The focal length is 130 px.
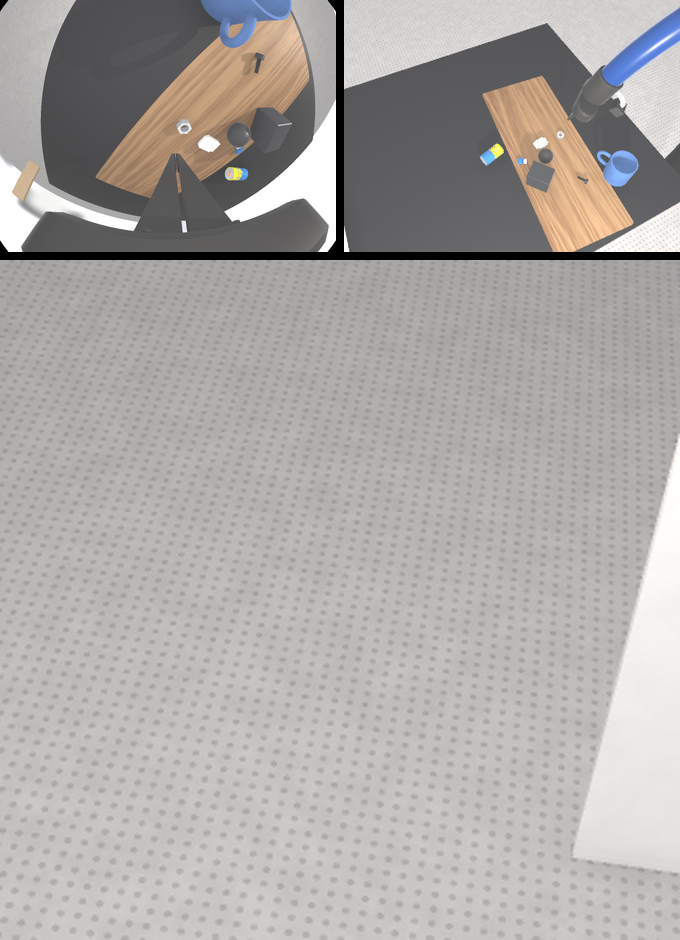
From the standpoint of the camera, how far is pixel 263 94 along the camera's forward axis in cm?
17.1

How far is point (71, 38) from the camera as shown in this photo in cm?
10.0

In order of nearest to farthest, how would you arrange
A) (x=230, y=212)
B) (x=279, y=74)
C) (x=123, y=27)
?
(x=123, y=27)
(x=279, y=74)
(x=230, y=212)

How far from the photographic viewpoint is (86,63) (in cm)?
12.5

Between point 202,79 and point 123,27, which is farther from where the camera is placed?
point 202,79

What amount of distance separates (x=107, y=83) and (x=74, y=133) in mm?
117

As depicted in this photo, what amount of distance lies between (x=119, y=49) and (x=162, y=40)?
5.1 cm

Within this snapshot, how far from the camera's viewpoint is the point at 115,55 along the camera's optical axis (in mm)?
126

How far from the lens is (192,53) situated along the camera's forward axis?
0.134 meters

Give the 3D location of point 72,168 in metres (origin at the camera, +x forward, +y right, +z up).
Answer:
(0.237, -0.235, -0.105)

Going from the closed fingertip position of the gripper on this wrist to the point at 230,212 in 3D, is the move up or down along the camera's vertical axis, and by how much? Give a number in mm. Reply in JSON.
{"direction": "down", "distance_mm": 454}

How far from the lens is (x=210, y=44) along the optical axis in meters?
0.128

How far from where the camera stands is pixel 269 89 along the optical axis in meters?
0.166

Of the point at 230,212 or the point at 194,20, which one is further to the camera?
the point at 230,212

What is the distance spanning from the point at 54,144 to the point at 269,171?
0.669 metres

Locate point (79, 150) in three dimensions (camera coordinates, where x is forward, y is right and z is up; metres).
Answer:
(0.205, -0.175, -0.048)

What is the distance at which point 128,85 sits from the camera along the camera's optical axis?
0.150 m

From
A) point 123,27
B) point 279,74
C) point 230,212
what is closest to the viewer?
point 123,27

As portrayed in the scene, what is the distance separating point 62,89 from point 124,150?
0.148 m

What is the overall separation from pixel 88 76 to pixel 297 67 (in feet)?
1.210

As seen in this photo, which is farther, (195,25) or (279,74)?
(279,74)

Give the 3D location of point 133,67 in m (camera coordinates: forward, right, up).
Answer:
(0.138, -0.042, 0.070)

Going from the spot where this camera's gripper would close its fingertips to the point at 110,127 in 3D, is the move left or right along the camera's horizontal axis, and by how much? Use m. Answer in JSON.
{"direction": "left", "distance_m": 0.096}

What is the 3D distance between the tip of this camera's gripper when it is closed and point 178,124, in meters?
0.063

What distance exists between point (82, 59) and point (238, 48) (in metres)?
0.206

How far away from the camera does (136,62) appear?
135 millimetres

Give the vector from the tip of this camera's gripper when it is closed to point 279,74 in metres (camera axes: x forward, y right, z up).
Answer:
(0.017, 0.191, 0.124)
